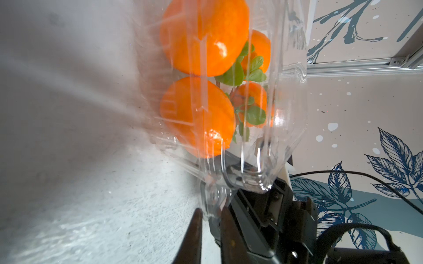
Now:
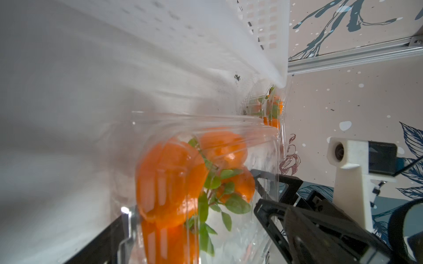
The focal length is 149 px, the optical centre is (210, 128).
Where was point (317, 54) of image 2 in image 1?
[315, 61]
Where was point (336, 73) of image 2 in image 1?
[329, 81]
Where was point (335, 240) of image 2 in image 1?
moved
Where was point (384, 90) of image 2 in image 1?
[367, 99]
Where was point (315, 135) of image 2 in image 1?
[306, 133]
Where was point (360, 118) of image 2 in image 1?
[346, 121]
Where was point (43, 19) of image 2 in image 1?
out of view
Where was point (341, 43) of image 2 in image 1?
[336, 53]
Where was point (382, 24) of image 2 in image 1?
[371, 41]
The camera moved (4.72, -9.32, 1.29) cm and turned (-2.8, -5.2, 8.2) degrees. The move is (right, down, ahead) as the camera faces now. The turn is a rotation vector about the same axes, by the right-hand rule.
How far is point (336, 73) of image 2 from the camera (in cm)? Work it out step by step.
Same point in image 1: (329, 81)
Lens distortion: small
Corrected for the turn = (329, 81) rotated by (2.8, 5.2, -8.2) degrees = (346, 49)
Shift in y = 49 - 73 = -24 px
Pixels from centre = 49 - 128 = -79 px
Depth = (focal length * move down - pixels from centre * move ahead) / shift = (149 * (-9.32) - (-79) * 1.29) / (-24) = (-1388.68 - (-101.91)) / (-24) = -1286.77 / (-24) = 53.6 cm
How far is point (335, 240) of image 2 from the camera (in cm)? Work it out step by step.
Same point in image 1: it moved, so can't triangulate
Estimated depth ≈ 11.3 cm
